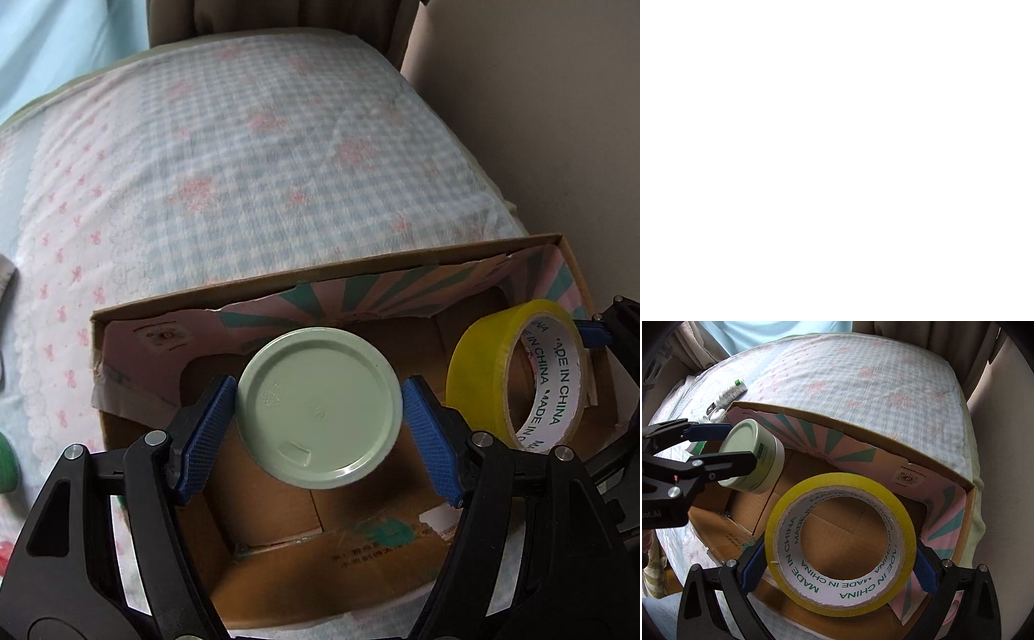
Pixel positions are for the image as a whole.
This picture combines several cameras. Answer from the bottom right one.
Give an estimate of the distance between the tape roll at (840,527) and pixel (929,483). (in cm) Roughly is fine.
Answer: 12 cm or so.
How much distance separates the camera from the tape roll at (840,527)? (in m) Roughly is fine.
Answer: Maybe 0.19 m.
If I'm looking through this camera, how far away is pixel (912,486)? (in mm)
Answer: I'd estimate 148 mm.
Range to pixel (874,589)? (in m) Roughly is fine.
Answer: 0.08 m.
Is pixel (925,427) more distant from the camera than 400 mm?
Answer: no
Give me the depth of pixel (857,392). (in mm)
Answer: I'd say 247 mm.
